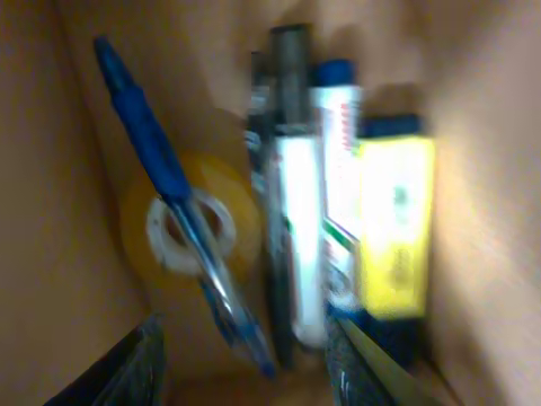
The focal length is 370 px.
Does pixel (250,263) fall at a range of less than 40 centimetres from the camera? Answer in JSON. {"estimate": true}
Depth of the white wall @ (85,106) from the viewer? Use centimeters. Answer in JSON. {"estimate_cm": null}
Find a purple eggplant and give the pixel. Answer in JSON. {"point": null}
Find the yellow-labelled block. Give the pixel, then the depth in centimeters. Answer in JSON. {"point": [395, 214], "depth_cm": 14.7}
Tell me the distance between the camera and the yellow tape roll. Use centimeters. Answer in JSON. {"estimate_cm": 14.0}
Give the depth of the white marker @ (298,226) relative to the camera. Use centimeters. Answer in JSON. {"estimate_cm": 14.8}
